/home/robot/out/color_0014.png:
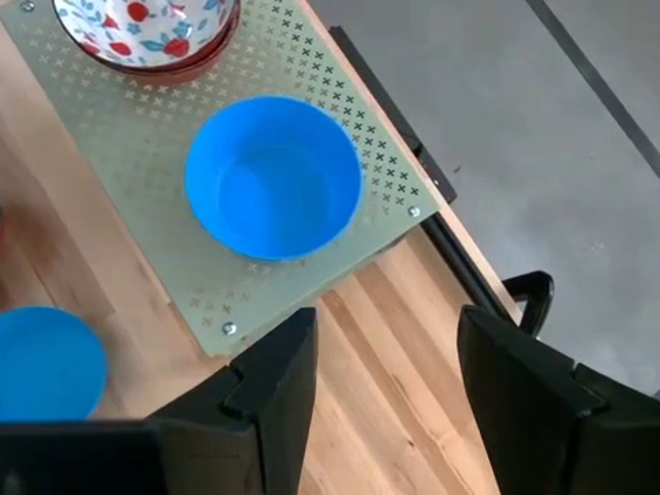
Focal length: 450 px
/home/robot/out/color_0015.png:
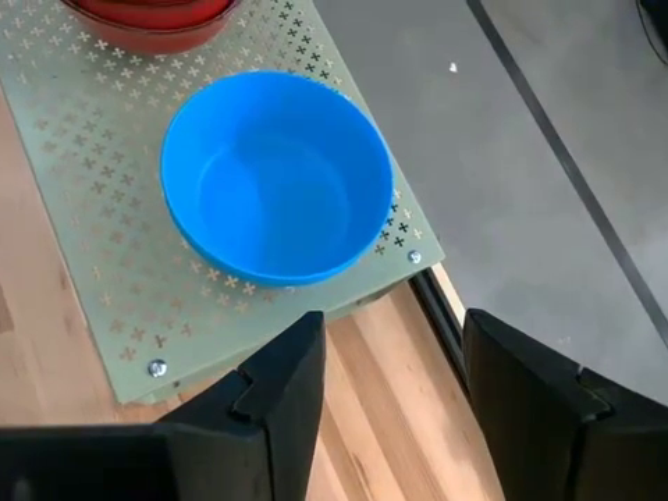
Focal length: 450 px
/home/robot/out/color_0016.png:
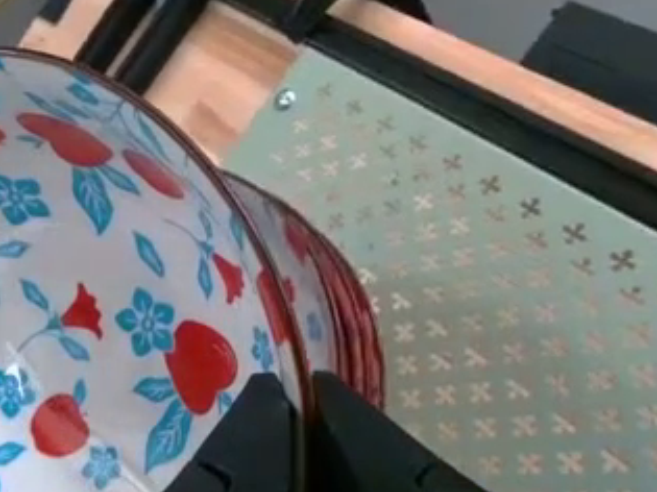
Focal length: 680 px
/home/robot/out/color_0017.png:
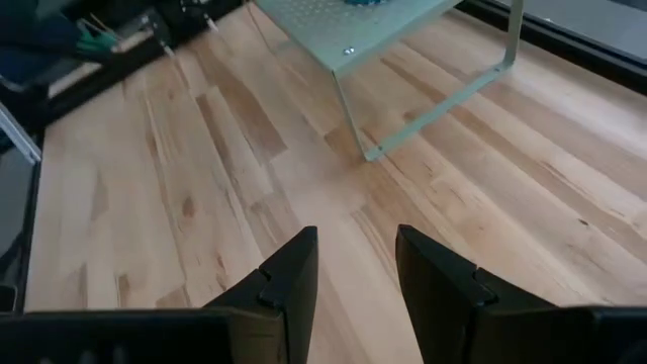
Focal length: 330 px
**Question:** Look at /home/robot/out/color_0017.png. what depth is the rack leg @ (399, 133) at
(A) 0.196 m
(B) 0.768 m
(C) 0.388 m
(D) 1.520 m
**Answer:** C

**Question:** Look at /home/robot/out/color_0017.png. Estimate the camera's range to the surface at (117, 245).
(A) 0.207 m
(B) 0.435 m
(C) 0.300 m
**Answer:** B

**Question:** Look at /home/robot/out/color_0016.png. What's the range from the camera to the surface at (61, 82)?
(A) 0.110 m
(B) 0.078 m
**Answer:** A

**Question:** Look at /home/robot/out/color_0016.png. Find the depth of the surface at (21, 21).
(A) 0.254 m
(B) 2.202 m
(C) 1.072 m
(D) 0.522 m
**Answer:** B

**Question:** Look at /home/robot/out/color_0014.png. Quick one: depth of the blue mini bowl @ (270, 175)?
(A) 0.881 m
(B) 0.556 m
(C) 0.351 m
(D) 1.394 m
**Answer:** C

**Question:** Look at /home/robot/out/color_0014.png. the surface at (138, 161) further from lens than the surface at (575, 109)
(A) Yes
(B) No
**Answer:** B

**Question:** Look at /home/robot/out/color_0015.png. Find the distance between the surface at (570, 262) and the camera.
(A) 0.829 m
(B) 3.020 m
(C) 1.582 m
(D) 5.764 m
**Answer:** C

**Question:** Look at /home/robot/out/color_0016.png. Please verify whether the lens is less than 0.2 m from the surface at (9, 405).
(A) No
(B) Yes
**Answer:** B

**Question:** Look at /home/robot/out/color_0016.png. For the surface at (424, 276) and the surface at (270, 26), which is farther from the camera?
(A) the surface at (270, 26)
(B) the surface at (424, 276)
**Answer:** A

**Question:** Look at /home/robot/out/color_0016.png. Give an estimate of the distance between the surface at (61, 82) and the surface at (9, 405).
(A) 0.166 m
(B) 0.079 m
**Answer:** B

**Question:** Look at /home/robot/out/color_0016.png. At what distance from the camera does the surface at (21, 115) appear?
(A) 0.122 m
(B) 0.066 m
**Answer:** A

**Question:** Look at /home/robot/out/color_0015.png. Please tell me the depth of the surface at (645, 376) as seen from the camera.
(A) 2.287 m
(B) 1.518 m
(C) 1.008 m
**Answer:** B

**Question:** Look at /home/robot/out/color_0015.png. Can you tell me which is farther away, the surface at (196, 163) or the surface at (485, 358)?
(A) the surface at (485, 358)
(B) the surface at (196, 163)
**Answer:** B

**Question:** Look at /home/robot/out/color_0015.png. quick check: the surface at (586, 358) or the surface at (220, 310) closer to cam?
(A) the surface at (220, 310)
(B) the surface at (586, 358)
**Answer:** A

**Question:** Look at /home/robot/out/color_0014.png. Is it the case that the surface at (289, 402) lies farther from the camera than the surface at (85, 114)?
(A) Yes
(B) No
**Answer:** B

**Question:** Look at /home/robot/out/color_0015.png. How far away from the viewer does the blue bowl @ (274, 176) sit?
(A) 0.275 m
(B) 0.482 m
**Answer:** A

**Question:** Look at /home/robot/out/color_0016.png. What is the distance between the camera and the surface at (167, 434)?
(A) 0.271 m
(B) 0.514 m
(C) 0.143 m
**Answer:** C

